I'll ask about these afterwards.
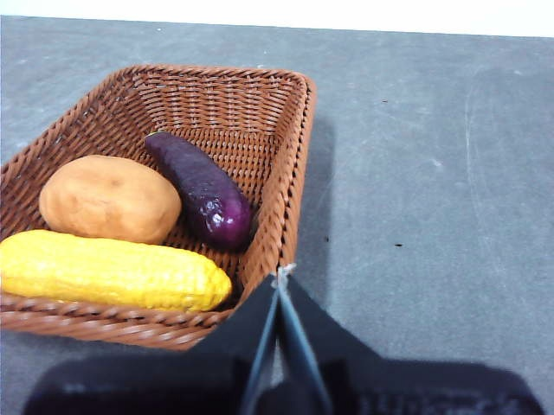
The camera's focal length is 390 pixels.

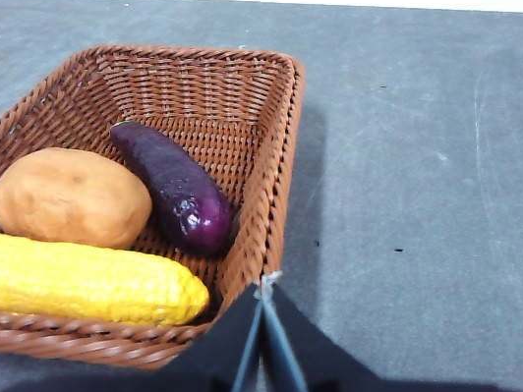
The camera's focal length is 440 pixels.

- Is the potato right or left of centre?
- left
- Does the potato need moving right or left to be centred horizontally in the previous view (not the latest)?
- right
